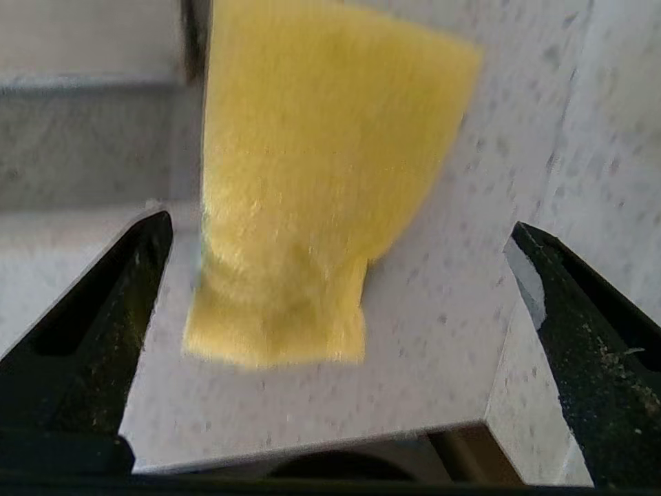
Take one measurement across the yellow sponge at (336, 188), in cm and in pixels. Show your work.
Physical span ≈ 5.7 cm
Edge pixels: (202, 177), (426, 196)
Span in the image = √((426 − 202)² + (196 − 177)²) = 225 px
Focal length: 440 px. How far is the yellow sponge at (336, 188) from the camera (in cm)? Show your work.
Depth = focal length × physical span ÷ span in the image = 440 × 5.7 ÷ 225 = 11.1 cm
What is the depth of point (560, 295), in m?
0.09
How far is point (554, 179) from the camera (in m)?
0.14
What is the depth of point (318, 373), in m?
0.16
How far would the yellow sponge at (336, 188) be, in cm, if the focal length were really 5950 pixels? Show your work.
Depth = focal length × physical span ÷ span in the image = 5950 × 5.7 ÷ 225 = 150.7 cm
